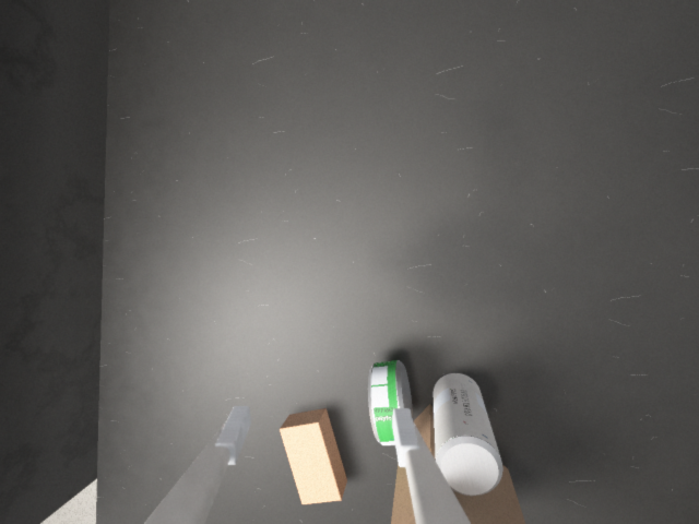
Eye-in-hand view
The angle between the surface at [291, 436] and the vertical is 90°.
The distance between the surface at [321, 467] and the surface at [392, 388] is 6.2 inches.
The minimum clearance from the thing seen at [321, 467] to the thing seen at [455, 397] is 5.3 inches.
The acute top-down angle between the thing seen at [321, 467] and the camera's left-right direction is 74°.
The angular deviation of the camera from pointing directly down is 14°.
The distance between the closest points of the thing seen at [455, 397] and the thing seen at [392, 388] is 1.0 inches.
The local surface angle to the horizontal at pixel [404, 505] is 90°.
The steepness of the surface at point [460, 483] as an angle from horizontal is 0°.
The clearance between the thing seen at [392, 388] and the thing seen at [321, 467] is 2.9 inches.
